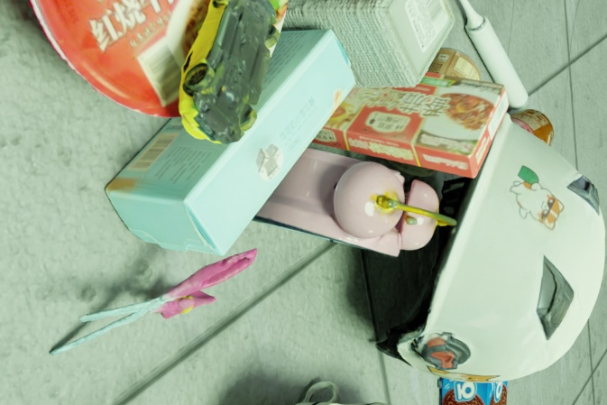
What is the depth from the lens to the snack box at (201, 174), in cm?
55.1
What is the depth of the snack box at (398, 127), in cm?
64.1
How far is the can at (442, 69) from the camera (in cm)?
77.3
